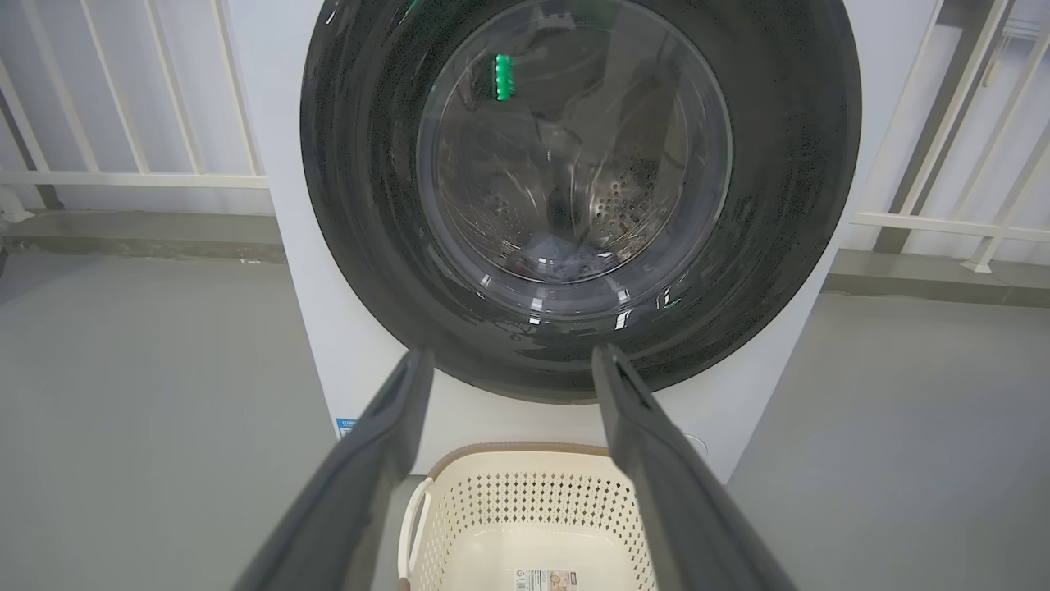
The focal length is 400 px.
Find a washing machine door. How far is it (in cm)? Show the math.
Pixel: (369, 206)
Edge pixels: (312, 202), (844, 202)
Apparent size = 844 - 312 = 532 px
Real size ≈ 44.9 cm
Depth = focal length × real size / apparent size = 400 × 44.9 / 532 = 33.8 cm
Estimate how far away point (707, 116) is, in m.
0.332
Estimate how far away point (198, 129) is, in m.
0.984
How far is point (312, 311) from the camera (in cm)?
43.2
